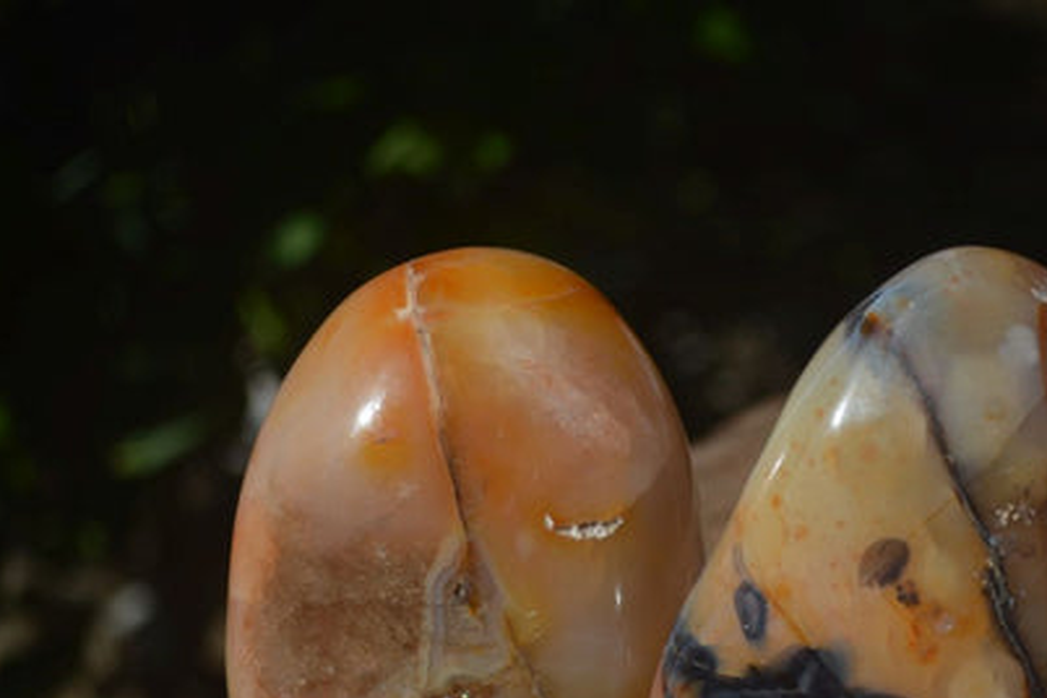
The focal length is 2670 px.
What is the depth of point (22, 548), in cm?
66.8
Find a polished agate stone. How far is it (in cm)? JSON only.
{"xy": [993, 649], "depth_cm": 39.5}
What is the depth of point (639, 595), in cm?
43.3
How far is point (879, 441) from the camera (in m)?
0.400
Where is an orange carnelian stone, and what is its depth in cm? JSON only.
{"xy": [457, 569], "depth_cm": 42.2}
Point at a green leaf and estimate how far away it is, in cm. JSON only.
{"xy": [157, 446], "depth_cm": 64.6}
